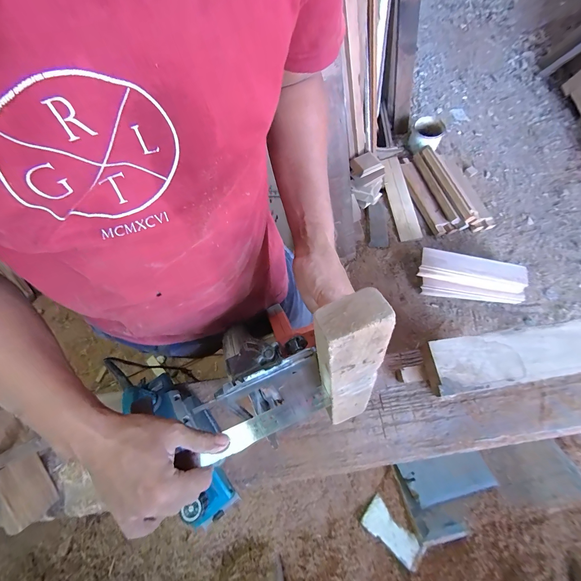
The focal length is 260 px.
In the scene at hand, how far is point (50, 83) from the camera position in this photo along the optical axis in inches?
5.41

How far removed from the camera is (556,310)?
128.4 centimetres

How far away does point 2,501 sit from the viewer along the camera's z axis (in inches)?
16.14

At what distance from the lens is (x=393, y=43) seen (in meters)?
1.41

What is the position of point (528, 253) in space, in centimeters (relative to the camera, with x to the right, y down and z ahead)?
(125.3, -19.3, 139.5)

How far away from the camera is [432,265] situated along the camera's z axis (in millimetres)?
1218

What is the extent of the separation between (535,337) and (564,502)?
29.81 inches

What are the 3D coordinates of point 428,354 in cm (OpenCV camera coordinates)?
(26.8, 12.4, 51.5)

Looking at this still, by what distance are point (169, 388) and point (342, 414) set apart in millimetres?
331

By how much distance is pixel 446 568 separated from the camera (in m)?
0.77

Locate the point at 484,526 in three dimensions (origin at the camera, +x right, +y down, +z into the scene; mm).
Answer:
(590, 719, 805)

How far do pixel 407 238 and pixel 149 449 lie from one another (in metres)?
1.48

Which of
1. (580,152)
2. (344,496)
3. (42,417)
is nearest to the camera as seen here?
(42,417)

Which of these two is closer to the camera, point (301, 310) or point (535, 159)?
point (301, 310)

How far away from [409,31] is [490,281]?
128.4 cm

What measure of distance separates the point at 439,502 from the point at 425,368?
0.65m

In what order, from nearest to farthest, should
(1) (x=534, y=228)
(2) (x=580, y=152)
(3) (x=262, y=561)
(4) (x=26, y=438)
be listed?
(4) (x=26, y=438), (3) (x=262, y=561), (1) (x=534, y=228), (2) (x=580, y=152)

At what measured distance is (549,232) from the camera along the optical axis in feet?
4.84

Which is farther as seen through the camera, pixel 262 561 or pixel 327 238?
pixel 262 561

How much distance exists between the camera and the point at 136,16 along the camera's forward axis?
0.13 m

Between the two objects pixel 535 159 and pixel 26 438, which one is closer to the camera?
pixel 26 438

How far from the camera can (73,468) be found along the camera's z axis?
496 mm

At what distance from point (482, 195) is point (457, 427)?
62.23 inches
